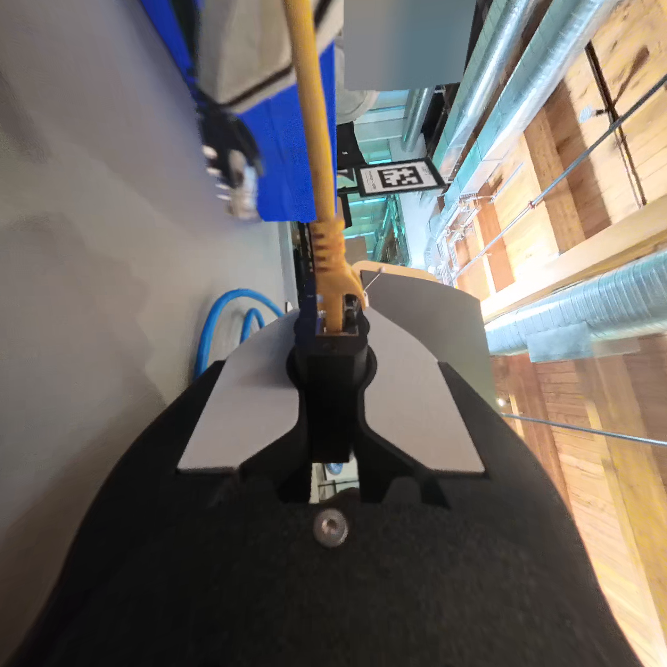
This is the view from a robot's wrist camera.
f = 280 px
Operator: From this vantage point, how far off is the spot at (x=622, y=658)? Use a full sentence.
Robot: Relative to the camera, the spot at (x=622, y=658) sits at a depth of 39 millimetres.
Operator: Am I right that the spot at (x=116, y=184) is closer to the camera than the spot at (x=577, y=46), or not?
Robot: yep
Operator: Along the viewing direction, how far away is the spot at (x=371, y=172)? Use a full sentence.
Robot: The spot at (x=371, y=172) lies at roughly 1110 millimetres from the camera.
